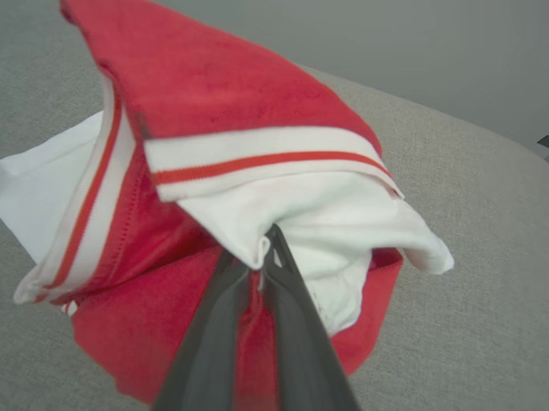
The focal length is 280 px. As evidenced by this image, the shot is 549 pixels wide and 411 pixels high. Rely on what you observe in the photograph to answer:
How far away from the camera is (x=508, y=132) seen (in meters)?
0.52

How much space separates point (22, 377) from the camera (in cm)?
14.5

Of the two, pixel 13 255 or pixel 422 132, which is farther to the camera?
pixel 422 132

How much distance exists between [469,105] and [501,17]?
0.14 metres

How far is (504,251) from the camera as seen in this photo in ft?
0.87

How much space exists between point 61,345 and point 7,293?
0.05 metres

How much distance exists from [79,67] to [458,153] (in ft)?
1.34

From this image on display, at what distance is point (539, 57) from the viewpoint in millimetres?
411

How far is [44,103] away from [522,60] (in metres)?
0.61

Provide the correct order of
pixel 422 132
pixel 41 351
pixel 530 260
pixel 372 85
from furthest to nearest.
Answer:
pixel 372 85 → pixel 422 132 → pixel 530 260 → pixel 41 351

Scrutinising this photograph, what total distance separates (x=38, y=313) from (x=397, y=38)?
0.56m

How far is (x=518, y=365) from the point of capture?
0.22m

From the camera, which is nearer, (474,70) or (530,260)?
(530,260)

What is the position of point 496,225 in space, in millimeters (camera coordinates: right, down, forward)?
(206, 18, 277)

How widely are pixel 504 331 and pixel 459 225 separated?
0.294ft

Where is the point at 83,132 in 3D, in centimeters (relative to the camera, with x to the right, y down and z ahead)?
(-16.1, -6.3, 22.0)

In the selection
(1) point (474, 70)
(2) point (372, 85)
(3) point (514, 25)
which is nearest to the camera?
(3) point (514, 25)

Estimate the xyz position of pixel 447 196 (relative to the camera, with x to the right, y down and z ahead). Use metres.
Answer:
(0.163, -0.008, 0.279)

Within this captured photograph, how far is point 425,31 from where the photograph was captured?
0.44 meters

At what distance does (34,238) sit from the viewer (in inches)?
6.90

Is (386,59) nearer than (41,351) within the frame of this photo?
No

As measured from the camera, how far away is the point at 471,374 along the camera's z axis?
204mm

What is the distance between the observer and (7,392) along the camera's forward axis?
14.1 cm
